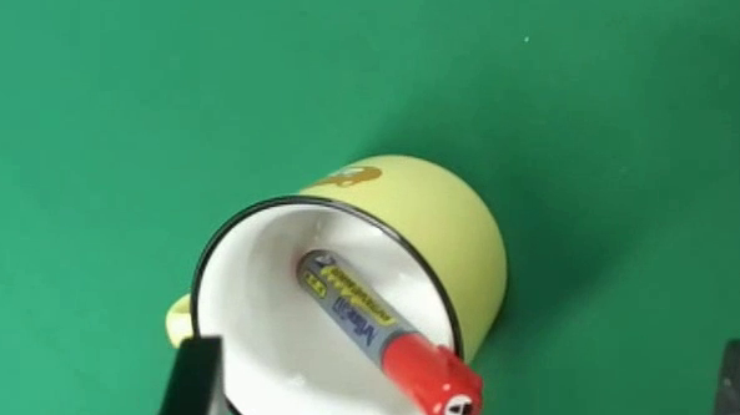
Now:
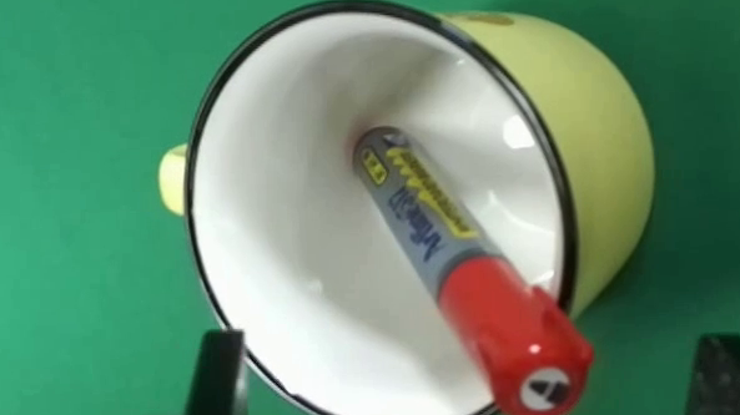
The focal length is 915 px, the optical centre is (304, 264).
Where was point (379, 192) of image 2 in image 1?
[325, 302]
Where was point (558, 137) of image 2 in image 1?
[425, 252]
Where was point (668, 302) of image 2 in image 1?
[538, 320]
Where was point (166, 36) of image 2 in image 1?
[130, 217]
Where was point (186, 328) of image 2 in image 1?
out of view
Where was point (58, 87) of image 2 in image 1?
[50, 272]
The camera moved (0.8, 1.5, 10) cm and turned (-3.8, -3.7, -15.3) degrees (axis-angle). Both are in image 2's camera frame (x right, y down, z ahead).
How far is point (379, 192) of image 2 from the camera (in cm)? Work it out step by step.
Match in image 1: (325, 302)
Lens distortion: small
Corrected for the turn = (325, 302) rotated by (3.8, 3.7, 15.3) degrees = (381, 254)
Parallax in y = 254 − 192 = 62 px
Pixels from centre = 254 − 264 = -10 px
Depth = (focal length × move down − pixels from centre × move ahead) / parallax = (915 × 1.5 − (-10) × 10) / 62 = (1372.5 − (-100)) / 62 = 1472.5 / 62 = 23.8 cm
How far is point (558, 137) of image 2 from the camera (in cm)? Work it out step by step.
Match in image 1: (425, 252)
Lens distortion: small
Corrected for the turn = (425, 252) rotated by (3.8, 3.7, 15.3) degrees = (492, 232)
Parallax in y = 232 − 137 = 95 px
Pixels from centre = 232 − 264 = -32 px
Depth = (focal length × move down − pixels from centre × move ahead) / parallax = (915 × 1.5 − (-32) × 10) / 95 = (1372.5 − (-320)) / 95 = 1692.5 / 95 = 17.8 cm
